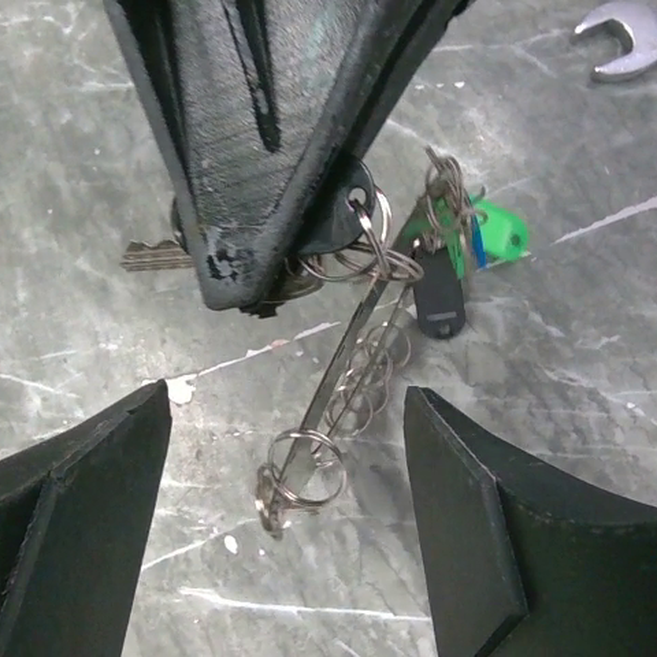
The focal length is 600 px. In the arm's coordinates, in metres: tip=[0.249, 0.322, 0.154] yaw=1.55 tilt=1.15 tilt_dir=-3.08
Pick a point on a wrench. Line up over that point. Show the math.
Wrench: pixel (656, 30)
Going straight down, the gripper lands at: (352, 444)
Offset right in the image ≈ 0.160 m
Offset up in the image ≈ 0.201 m
Image right, in the arm's axes = (cos(yaw), sin(yaw)) = (cos(1.55), sin(1.55)) = (0.021, 1.000)
Image up, in the arm's axes = (-sin(yaw), cos(yaw)) = (-1.000, 0.021)
Move = offset right · image right + offset up · image up = 0.160 · (0.021, 1.000) + 0.201 · (-1.000, 0.021) = (-0.198, 0.164) m
Target = tip + move = (0.249, 0.322) + (-0.198, 0.164) = (0.051, 0.486) m
Length of the move = √((-0.198)² + 0.164²) = 0.257 m
Lined up before the move (within 0.02 m)? 0.257 ≥ 0.02, so no
